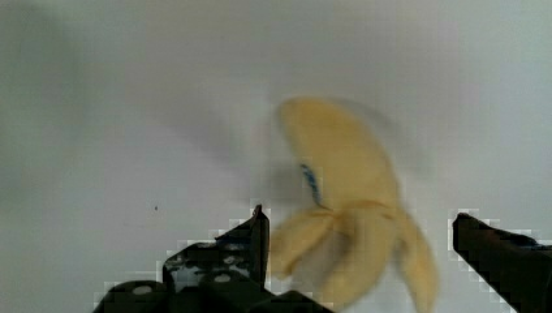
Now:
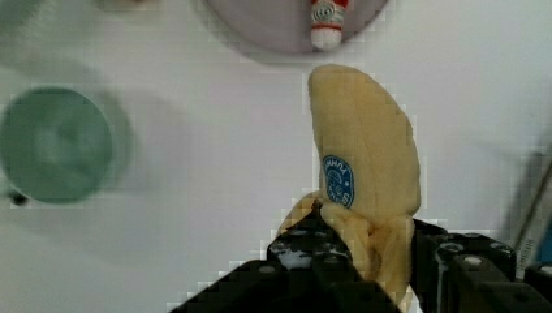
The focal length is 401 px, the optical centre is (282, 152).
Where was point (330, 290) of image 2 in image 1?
on the gripper
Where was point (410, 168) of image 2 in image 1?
moved
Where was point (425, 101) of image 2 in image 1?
out of view
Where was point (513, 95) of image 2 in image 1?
out of view
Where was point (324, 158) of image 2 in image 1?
moved
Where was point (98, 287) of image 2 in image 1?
out of view
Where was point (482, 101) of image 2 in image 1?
out of view
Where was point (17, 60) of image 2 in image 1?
out of view
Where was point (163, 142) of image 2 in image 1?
out of view
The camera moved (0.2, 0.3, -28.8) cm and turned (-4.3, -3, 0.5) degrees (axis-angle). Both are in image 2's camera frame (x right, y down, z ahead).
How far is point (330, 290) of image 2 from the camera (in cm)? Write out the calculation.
In image 1: it moves with the camera, so can't triangulate
Estimated depth ≈ 8.9 cm
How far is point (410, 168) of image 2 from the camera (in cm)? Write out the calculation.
In image 1: it moved, so can't triangulate
Estimated depth ≈ 16.0 cm
